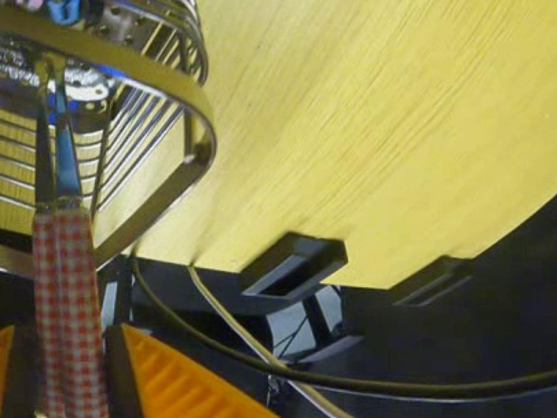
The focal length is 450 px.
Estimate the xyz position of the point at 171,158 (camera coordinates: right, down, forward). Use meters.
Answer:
(-0.056, -0.030, 0.229)

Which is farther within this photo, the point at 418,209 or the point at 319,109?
the point at 418,209

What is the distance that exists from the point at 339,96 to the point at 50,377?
0.580 feet

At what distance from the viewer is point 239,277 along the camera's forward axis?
0.366 metres

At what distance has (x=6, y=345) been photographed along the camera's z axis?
109 mm

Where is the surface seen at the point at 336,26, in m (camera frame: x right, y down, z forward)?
(0.030, -0.081, 0.173)

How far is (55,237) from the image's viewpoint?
0.113 metres

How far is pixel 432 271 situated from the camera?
416mm

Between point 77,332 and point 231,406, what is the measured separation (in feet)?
0.156

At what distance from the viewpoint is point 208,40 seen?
0.565ft

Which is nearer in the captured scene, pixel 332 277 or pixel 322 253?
pixel 322 253

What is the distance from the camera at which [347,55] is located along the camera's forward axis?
18.7 cm

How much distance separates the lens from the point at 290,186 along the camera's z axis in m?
0.267

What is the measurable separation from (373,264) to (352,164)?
0.517 feet

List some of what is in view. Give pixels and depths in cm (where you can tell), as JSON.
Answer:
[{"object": "wire cutlery holder", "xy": [44, 101]}, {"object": "dark bracket", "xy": [295, 264], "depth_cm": 33.1}]

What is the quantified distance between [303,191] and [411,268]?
193 mm

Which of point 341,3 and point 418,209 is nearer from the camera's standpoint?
point 341,3

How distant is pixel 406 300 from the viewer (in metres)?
0.437
